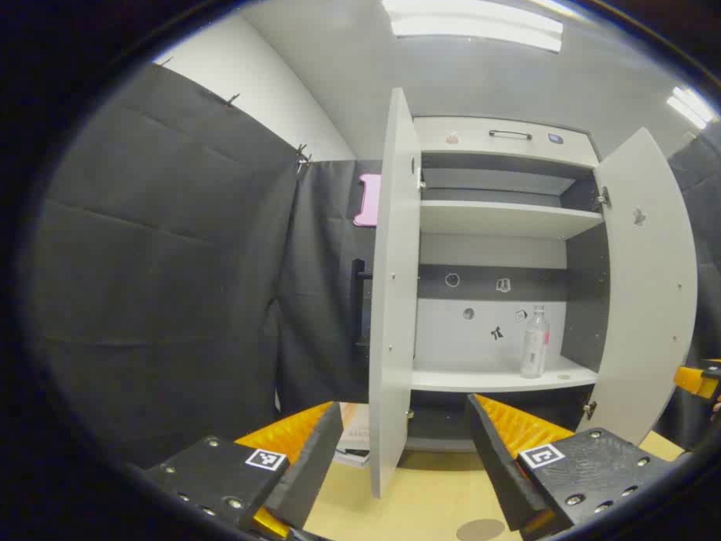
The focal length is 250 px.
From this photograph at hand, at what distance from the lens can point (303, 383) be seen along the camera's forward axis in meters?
1.07

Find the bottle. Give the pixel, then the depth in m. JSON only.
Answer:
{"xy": [534, 342], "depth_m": 0.461}

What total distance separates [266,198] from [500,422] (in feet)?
4.06

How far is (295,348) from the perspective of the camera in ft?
3.64

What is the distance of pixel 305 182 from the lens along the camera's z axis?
4.091 ft

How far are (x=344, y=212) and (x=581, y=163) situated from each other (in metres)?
1.05

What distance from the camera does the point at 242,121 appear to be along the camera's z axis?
0.90 m

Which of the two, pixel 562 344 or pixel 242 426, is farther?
pixel 242 426

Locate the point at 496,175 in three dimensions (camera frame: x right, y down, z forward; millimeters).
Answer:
(404, -339, 628)

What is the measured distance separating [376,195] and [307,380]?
110.6 centimetres

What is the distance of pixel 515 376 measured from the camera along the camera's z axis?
49.1 cm

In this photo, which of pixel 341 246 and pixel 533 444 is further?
pixel 341 246

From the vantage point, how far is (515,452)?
66mm

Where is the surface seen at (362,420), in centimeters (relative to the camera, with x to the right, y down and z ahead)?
(-1.3, 55.9, 68.6)

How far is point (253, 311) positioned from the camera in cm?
99.4

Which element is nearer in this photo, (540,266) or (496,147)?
(496,147)

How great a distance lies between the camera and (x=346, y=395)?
105.4cm

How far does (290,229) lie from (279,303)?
0.42 metres
